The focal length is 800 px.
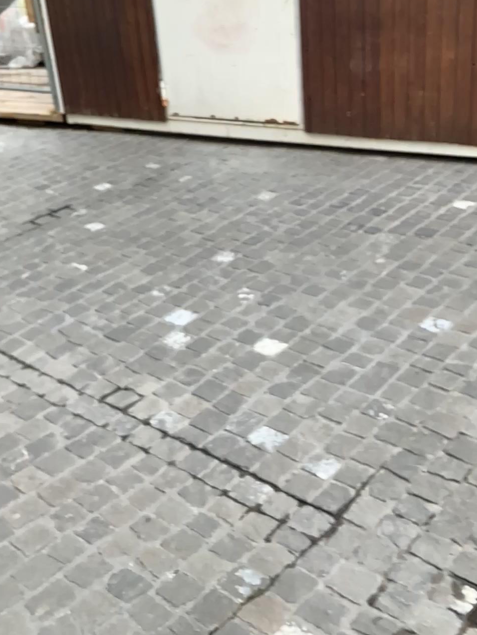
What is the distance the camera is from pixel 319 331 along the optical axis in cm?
304

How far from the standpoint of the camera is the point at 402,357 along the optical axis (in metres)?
2.83

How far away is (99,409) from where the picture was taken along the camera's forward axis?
2.69 meters

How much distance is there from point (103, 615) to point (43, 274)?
2055 mm

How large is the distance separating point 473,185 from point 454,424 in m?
2.13

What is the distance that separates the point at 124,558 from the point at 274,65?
3506mm

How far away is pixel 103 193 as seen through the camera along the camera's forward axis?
4.56 meters

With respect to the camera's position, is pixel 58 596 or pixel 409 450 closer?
pixel 58 596

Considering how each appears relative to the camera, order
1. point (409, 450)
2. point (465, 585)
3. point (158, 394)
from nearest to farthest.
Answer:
point (465, 585), point (409, 450), point (158, 394)

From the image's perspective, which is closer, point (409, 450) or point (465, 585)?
point (465, 585)

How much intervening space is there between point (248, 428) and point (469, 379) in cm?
76

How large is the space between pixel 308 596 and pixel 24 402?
1.26 metres

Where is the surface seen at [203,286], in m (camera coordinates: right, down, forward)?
(-0.15, -0.13, 3.44)

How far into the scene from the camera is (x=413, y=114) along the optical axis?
452 cm

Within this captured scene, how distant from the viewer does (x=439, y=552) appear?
6.70 ft

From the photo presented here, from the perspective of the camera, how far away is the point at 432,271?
339cm

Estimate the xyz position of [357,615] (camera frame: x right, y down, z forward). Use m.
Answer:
(0.27, 0.68, 1.89)

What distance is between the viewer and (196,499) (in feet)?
7.45

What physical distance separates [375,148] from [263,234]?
130 cm

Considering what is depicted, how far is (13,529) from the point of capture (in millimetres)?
2185

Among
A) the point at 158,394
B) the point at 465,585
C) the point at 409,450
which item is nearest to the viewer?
the point at 465,585

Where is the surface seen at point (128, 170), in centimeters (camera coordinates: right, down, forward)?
(-68, -91, 487)
